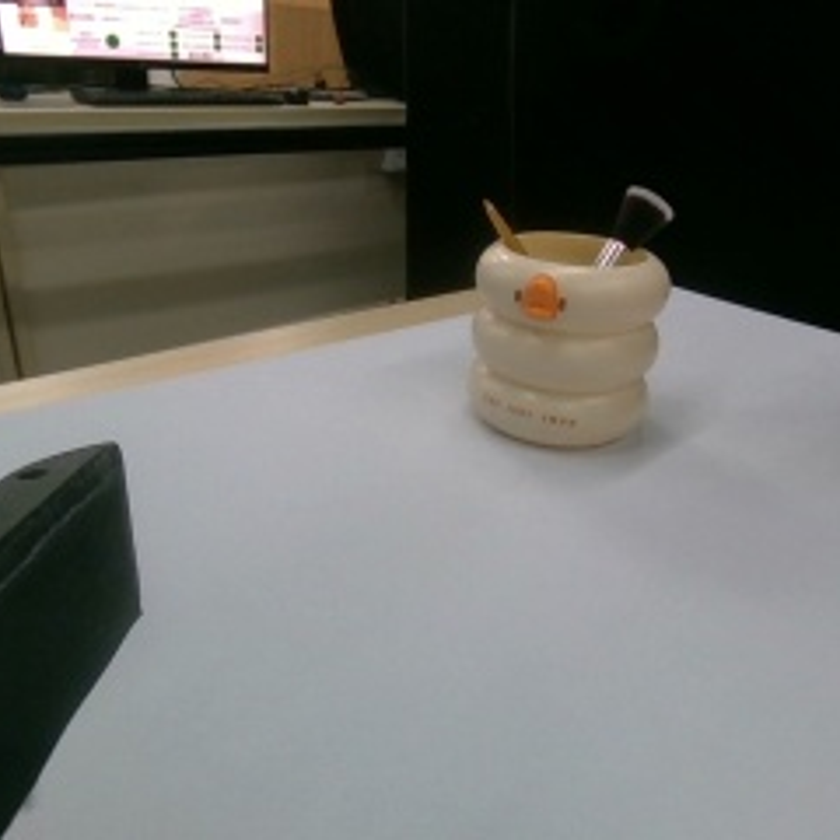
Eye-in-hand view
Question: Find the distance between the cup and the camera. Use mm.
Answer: 372 mm

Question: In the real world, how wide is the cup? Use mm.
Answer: 95 mm

